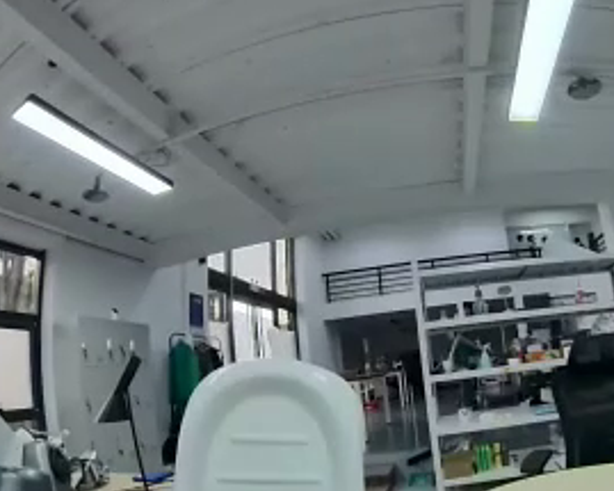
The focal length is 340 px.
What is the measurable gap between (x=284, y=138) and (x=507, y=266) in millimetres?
1975

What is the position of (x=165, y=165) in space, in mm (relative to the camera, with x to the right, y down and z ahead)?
(-1101, -622, 2911)

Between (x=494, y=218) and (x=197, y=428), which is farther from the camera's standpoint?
(x=494, y=218)

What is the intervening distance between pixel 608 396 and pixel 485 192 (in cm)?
254.9

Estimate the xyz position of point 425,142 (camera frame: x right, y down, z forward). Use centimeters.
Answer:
(89.2, -86.4, 274.2)

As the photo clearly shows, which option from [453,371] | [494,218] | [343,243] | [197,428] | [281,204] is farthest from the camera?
[343,243]

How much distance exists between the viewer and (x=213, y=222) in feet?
13.591

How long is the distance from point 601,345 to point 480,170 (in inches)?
92.94

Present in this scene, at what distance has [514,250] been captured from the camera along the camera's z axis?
14.096 feet

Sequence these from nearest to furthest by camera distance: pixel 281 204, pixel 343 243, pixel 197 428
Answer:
1. pixel 197 428
2. pixel 281 204
3. pixel 343 243

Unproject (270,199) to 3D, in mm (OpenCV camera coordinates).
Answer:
(-348, -429, 3559)

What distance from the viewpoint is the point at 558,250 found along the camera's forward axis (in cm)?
392.8

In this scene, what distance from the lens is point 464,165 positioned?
105.50 inches

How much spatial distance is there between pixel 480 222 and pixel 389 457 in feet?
11.338

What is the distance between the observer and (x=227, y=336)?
573.7cm

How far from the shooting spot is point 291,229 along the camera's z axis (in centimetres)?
378.2

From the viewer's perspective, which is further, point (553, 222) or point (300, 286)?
point (300, 286)

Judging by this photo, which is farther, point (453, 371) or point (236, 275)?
point (236, 275)

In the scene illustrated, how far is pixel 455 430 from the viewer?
6.907 feet

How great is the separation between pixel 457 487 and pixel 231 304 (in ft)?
14.813

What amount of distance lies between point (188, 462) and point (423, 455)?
3.301 meters

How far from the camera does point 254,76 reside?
2225 millimetres

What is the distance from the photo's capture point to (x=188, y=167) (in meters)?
3.120
